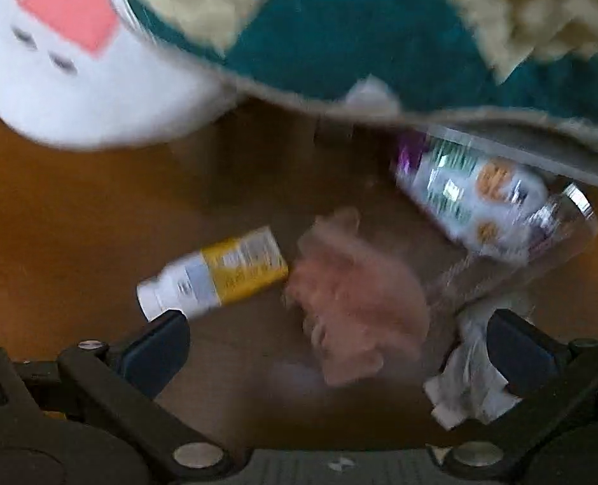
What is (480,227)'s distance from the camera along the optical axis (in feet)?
1.357

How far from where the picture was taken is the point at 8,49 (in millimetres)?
275

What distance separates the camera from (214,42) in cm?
19.1

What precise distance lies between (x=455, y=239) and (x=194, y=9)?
0.340 meters

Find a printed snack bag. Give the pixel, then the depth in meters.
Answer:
(475,194), 0.408 meters

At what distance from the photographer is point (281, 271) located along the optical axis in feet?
1.274

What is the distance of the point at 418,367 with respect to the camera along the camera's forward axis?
43.2cm

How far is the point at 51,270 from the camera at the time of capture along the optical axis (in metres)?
0.440

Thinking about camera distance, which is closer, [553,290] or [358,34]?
[358,34]

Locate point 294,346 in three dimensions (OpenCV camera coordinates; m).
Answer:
(-0.005, 0.097, 0.435)

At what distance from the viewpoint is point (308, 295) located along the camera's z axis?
36.2 cm

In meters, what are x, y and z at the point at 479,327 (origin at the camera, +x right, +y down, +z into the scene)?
(0.165, 0.081, 0.414)

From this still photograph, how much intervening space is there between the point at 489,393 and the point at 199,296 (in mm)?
275

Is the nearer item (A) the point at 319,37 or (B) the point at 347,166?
(A) the point at 319,37

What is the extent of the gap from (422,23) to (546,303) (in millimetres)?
370

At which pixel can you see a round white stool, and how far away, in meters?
(71, 45), 0.275 meters

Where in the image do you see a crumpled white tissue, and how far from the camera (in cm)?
(472, 369), 41.0 cm

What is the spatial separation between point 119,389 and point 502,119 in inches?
9.10

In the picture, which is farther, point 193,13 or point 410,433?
point 410,433

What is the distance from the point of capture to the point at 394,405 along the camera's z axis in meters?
0.430
